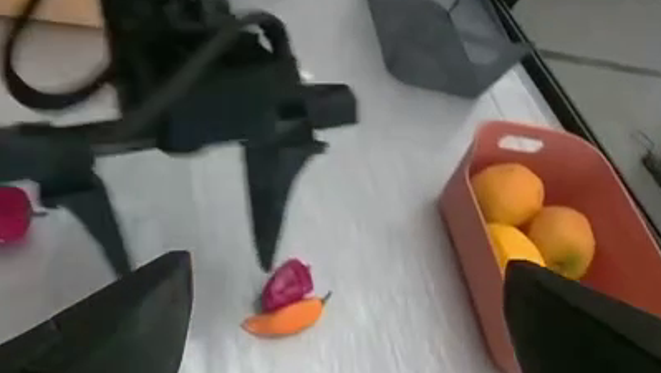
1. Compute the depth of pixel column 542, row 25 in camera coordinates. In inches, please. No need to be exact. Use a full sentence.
In this image, the depth of pixel column 542, row 25 is roughly 116 in.
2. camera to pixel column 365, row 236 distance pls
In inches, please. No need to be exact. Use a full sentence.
The camera's distance to pixel column 365, row 236 comes out to 17 in.
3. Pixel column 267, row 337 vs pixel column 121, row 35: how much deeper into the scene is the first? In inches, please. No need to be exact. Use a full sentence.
Along the viewing axis, pixel column 267, row 337 lies beyond pixel column 121, row 35 by 4 in.
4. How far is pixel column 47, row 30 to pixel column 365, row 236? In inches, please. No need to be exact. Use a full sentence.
Measured in 3D, the distance from pixel column 47, row 30 to pixel column 365, row 236 is 12 in.
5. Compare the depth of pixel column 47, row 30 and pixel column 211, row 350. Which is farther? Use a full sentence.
Of pixel column 47, row 30 and pixel column 211, row 350, the one with the larger depth is pixel column 47, row 30.
